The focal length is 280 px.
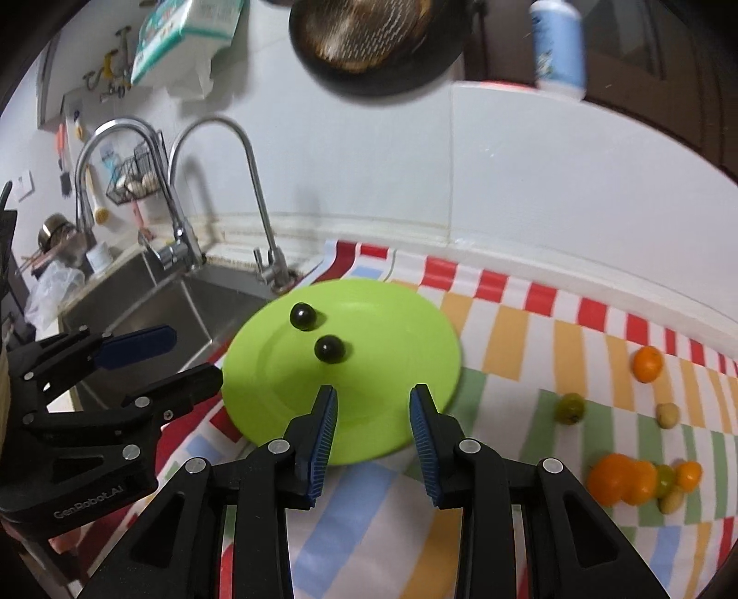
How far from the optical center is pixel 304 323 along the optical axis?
0.286 m

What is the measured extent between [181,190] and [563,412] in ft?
2.686

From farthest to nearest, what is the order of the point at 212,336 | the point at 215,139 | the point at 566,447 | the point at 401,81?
the point at 212,336, the point at 215,139, the point at 401,81, the point at 566,447

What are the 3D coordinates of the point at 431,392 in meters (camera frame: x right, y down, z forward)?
(0.046, 0.059, 0.214)

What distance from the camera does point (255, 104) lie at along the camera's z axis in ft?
1.070

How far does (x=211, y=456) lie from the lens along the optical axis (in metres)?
0.190

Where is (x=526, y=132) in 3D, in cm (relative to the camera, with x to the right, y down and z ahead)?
(16.3, -19.7, 22.3)

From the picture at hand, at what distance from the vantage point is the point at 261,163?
400mm

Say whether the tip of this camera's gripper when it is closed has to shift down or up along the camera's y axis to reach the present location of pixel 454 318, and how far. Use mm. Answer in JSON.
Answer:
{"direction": "up", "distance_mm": 35}

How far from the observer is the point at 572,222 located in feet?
0.846

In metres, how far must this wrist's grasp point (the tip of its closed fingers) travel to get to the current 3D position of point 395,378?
0.112

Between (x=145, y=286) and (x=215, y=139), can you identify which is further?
(x=145, y=286)

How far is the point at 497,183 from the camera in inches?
10.92

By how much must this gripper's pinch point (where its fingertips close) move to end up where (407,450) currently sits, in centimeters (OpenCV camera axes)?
(2.4, 6.2, 6.4)

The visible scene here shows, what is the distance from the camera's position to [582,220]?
0.815ft

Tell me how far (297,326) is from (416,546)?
23.0cm

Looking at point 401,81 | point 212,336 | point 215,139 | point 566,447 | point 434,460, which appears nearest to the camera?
point 434,460

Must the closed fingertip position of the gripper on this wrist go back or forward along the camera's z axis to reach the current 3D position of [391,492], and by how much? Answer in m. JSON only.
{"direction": "forward", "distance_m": 0.040}

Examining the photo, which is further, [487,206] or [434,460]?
[487,206]

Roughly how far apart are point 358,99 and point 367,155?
0.078 metres

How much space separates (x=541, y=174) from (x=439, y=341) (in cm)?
21.9

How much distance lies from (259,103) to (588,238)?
1.636 ft

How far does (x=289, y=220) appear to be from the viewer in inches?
17.63

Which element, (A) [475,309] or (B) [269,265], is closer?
(A) [475,309]

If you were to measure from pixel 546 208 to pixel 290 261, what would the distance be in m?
0.376

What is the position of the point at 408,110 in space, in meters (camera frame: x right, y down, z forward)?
(0.041, -0.240, 0.264)

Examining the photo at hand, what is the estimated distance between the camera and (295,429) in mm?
86
